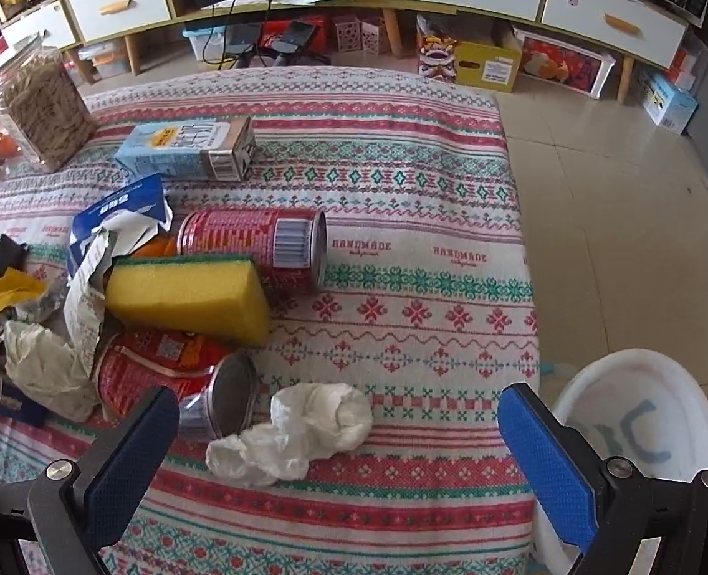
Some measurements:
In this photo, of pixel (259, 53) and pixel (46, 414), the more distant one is pixel (259, 53).
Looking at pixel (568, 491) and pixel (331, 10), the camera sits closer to pixel (568, 491).
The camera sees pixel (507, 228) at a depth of 0.283 m.
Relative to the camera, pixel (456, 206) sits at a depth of 0.292 m.
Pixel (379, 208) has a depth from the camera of 0.283 m.
